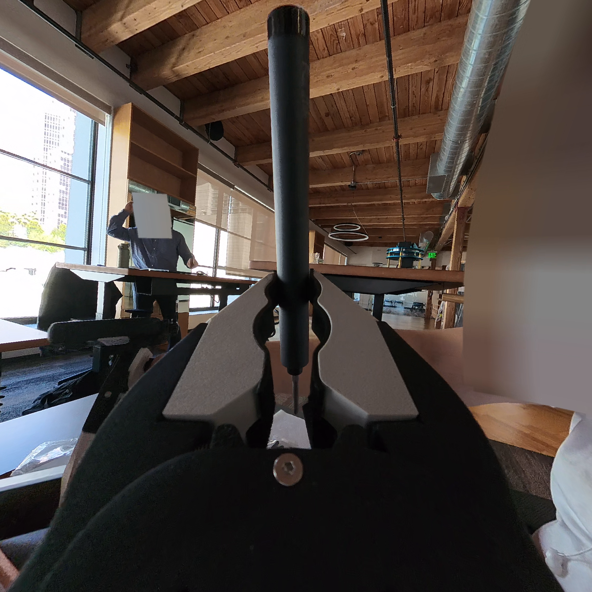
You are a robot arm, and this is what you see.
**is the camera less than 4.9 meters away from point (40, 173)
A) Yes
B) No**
A

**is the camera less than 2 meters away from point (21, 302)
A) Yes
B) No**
B

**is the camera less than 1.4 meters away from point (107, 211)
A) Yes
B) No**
B

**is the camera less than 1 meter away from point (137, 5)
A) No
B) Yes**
A

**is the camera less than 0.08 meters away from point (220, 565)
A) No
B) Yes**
B

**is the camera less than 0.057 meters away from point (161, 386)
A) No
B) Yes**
A

